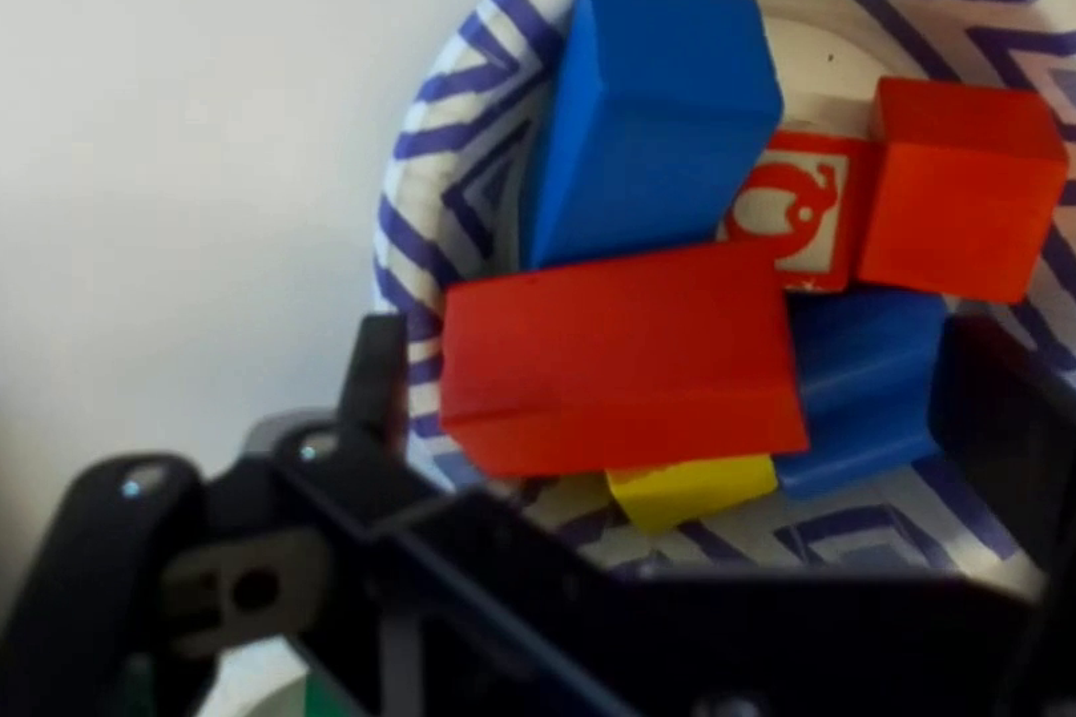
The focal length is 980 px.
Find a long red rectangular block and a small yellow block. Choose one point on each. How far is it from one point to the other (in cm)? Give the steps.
Long red rectangular block: at (615, 359), depth ≈ 16.7 cm
Small yellow block: at (694, 488), depth ≈ 19.0 cm
Offset across the image ≈ 3.3 cm
Depth offset = 19.0 − 16.7 = 2.3 cm
Total distance = √(offset across the image² + depth offset²) = √(3.3² + 2.3²) = 4.0 cm
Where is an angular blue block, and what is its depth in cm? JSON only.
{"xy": [664, 112], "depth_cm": 15.8}
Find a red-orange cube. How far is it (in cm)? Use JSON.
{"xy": [963, 192], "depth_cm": 17.6}
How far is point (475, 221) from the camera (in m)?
0.187
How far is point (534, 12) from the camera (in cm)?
17.1
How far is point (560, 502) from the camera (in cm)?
20.0
